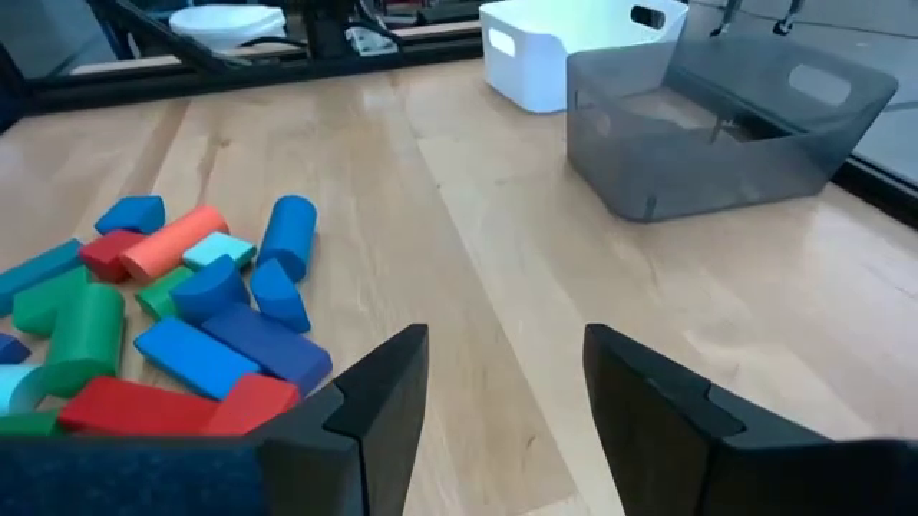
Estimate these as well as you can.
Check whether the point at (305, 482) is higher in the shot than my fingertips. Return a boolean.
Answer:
False
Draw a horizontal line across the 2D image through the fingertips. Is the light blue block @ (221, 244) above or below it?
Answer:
Above
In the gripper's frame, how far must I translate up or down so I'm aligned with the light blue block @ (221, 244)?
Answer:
Down: 1.7in
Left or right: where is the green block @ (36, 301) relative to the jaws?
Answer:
left
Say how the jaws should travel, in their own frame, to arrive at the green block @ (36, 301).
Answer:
Left: 10.2in, then down: 2.4in, then forward: 5.8in
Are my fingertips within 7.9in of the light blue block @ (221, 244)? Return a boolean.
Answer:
False
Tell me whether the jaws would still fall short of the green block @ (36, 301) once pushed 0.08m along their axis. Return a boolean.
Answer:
True
